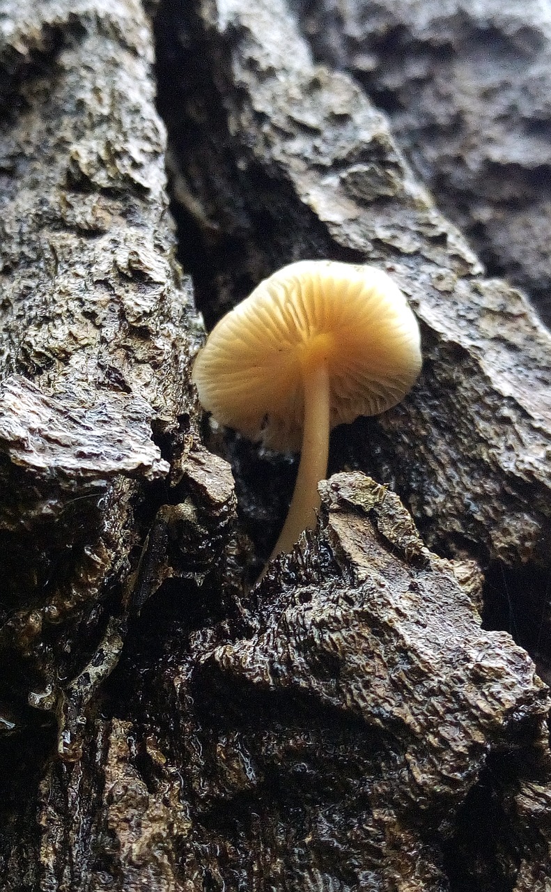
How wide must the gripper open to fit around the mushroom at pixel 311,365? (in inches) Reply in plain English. About 0.5 inches across.
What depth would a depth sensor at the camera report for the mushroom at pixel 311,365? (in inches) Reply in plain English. That's 2.2 inches.
